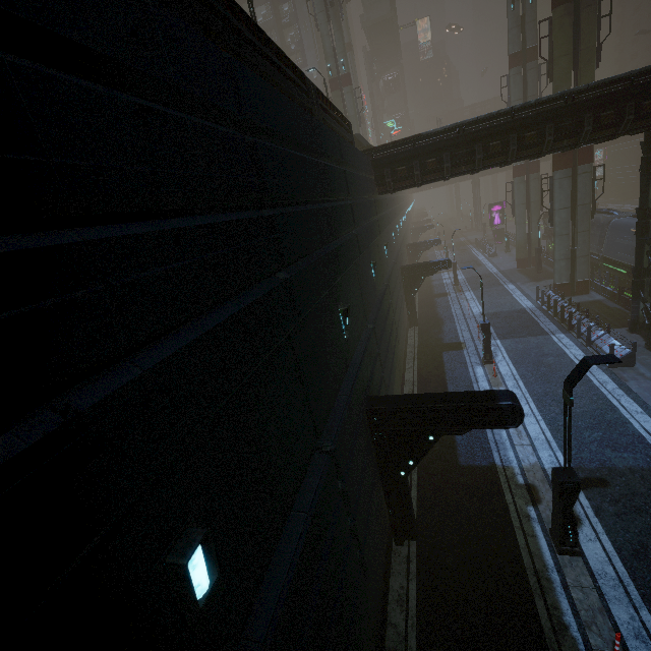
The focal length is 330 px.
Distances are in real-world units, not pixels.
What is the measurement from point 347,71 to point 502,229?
3123 cm

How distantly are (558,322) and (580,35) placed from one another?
17223mm

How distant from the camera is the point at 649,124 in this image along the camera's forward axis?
514 inches

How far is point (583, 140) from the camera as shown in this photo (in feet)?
44.5

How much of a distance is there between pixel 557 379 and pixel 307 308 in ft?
51.3

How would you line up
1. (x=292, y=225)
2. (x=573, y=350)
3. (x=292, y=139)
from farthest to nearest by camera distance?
(x=573, y=350) > (x=292, y=139) > (x=292, y=225)

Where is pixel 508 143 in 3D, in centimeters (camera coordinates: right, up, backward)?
(786, 781, -1401)

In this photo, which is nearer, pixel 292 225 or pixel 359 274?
pixel 292 225

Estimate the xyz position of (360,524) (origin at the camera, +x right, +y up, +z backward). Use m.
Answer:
(0.74, -4.18, -6.85)

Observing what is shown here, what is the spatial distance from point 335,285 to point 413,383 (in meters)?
12.0

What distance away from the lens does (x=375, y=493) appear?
847cm

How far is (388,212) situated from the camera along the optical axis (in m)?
21.4

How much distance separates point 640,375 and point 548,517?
963cm

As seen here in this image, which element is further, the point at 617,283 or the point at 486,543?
the point at 617,283

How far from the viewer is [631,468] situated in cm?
1056

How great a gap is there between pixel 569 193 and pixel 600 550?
2236 cm

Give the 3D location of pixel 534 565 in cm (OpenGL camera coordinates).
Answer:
(553, -634, -862)

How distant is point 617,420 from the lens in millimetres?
12523

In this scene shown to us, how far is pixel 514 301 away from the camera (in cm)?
2630

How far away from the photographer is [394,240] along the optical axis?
24969mm

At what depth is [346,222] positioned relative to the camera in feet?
29.6

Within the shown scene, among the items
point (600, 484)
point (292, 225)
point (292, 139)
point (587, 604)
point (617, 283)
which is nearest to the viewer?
point (292, 225)

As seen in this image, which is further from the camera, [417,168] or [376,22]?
[376,22]
